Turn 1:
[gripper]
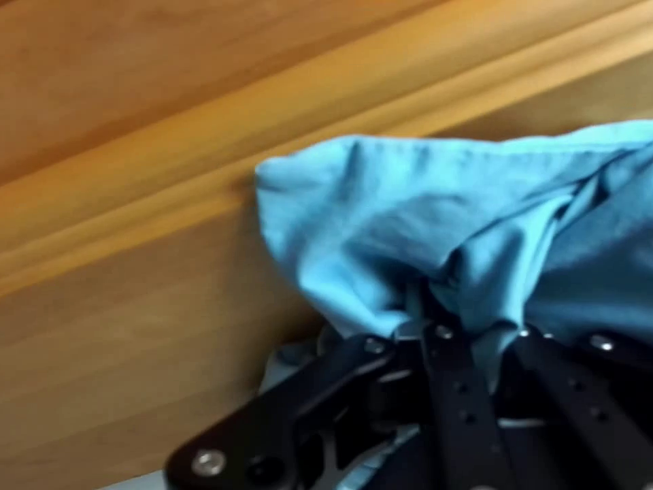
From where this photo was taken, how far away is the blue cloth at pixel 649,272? 11.2cm
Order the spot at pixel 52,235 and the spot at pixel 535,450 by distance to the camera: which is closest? The spot at pixel 535,450
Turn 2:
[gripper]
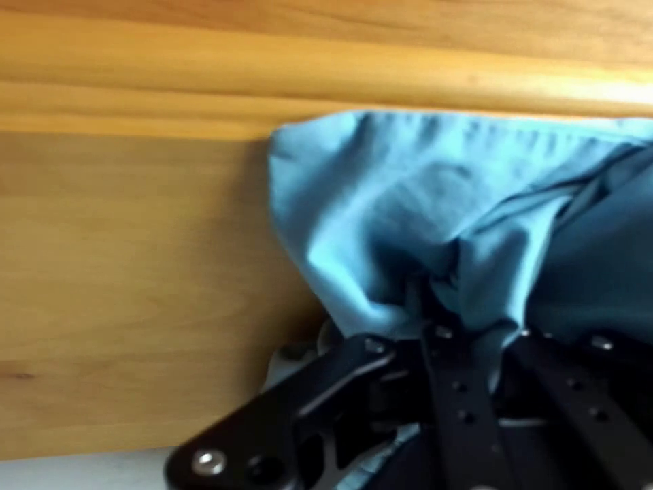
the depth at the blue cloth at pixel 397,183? 12.1cm
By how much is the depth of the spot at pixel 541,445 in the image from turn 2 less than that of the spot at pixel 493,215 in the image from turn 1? 3.2cm
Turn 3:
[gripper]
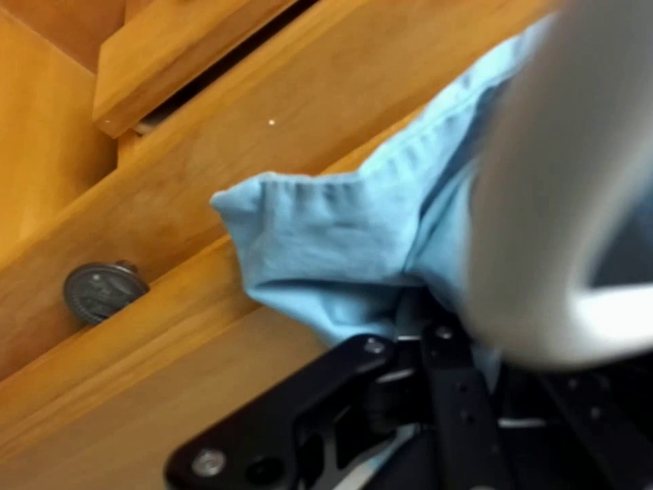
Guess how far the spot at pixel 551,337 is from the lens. 10.8cm
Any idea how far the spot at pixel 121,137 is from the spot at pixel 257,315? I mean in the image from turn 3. 21.8cm
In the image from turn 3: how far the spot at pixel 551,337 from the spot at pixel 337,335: 5.9cm
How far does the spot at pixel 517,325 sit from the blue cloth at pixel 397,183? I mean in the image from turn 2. 4.5cm
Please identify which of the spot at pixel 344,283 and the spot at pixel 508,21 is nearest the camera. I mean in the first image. The spot at pixel 508,21
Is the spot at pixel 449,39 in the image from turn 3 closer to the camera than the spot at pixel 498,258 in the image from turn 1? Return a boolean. False
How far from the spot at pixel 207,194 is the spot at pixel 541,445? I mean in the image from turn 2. 9.6cm
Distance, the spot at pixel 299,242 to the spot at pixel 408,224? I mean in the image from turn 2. 2.8cm
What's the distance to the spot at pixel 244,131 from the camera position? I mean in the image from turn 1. 11.8cm
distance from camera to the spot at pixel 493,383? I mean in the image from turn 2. 11.8cm
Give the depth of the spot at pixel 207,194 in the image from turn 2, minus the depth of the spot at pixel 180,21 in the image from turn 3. -17.2cm
